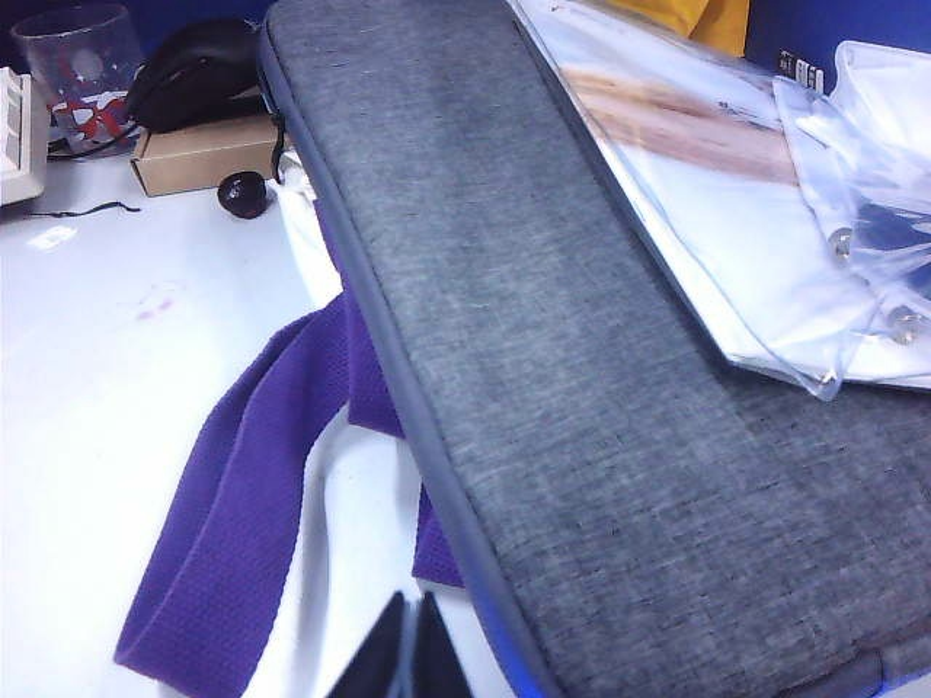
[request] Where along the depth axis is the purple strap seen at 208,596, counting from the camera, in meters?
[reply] 0.181 m from the camera.
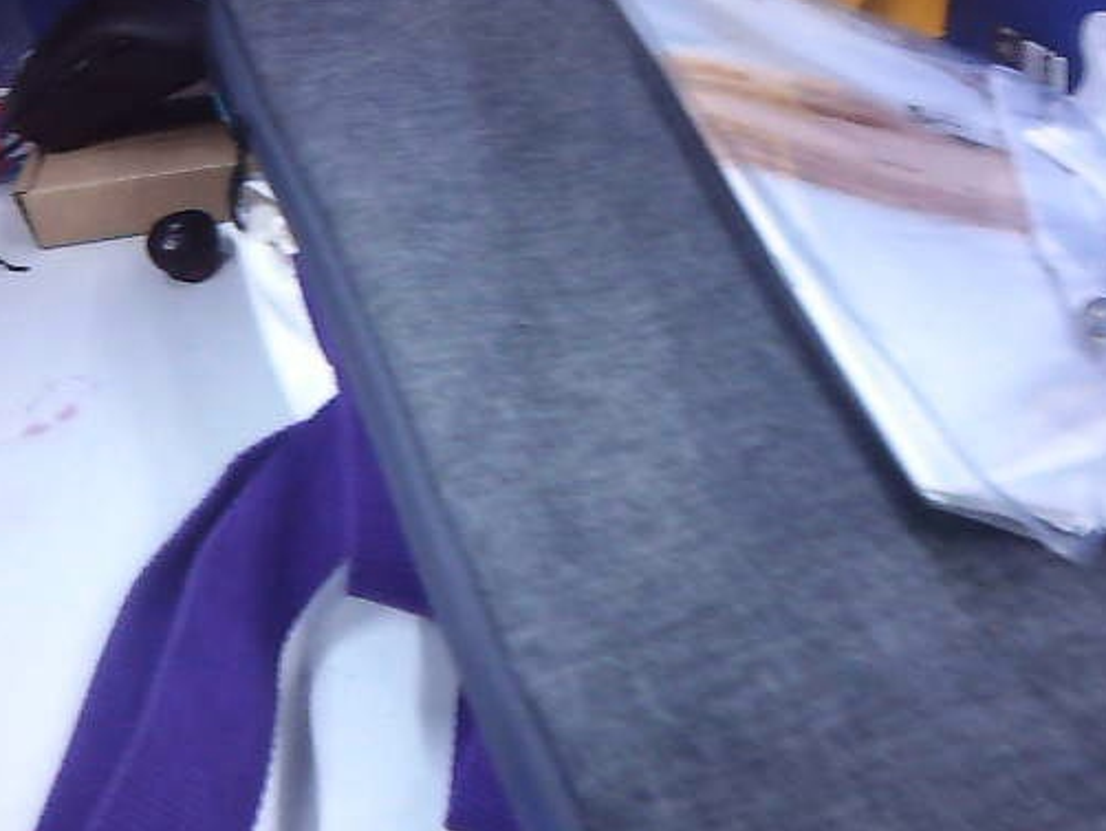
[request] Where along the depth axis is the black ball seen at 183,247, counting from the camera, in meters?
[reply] 0.411 m from the camera.
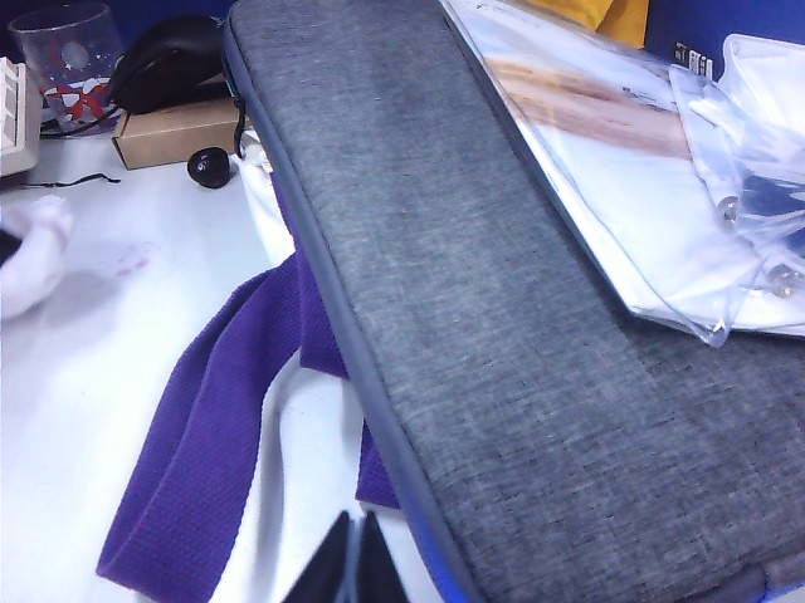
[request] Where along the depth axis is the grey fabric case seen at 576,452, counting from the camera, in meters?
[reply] 0.143 m from the camera.
